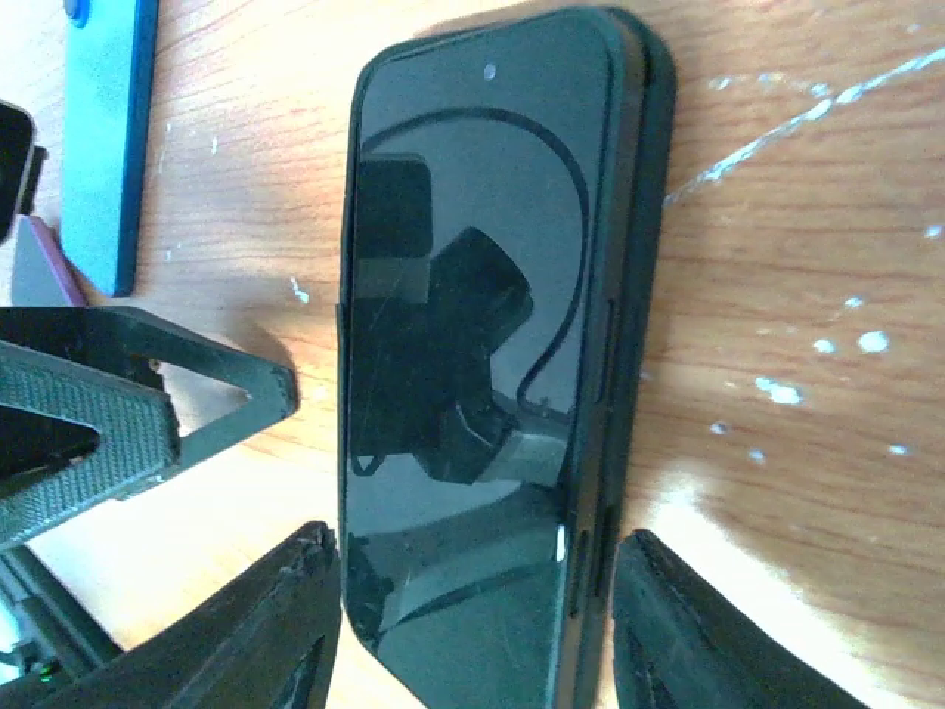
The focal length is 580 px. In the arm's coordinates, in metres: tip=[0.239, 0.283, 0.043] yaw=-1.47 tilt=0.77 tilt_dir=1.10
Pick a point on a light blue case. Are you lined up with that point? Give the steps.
Light blue case: pixel (110, 52)
Spot straight below the gripper: (537, 518)
Offset right in the picture ~ -0.204 m
Offset up in the picture ~ 0.140 m
Picture right, in the arm's axes = (cos(yaw), sin(yaw)) = (cos(-1.47), sin(-1.47)) = (0.101, -0.995)
Picture up, in the arm's axes = (-sin(yaw), cos(yaw)) = (0.995, 0.101)
Move = offset right * picture right + offset up * picture up = -0.204 * (0.101, -0.995) + 0.140 * (0.995, 0.101) = (0.119, 0.217) m
Target = tip + move = (0.239, 0.283) + (0.119, 0.217) = (0.358, 0.500) m
Length of the move = sqrt(0.119**2 + 0.217**2) = 0.247 m
Lined up (within 0.02 m)? 0.247 >= 0.02, so no
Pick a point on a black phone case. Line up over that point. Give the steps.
Black phone case: pixel (617, 316)
Spot straight below the gripper: (537, 518)
Offset right in the picture ~ 0.013 m
Offset up in the picture ~ 0.038 m
Picture right, in the arm's axes = (cos(yaw), sin(yaw)) = (cos(-1.47), sin(-1.47)) = (0.101, -0.995)
Picture up, in the arm's axes = (-sin(yaw), cos(yaw)) = (0.995, 0.101)
Move = offset right * picture right + offset up * picture up = 0.013 * (0.101, -0.995) + 0.038 * (0.995, 0.101) = (0.039, -0.009) m
Target = tip + move = (0.239, 0.283) + (0.039, -0.009) = (0.278, 0.274) m
Length of the move = sqrt(0.039**2 + (-0.009)**2) = 0.040 m
Lined up to begin with (within 0.02 m)? 0.040 >= 0.02, so no
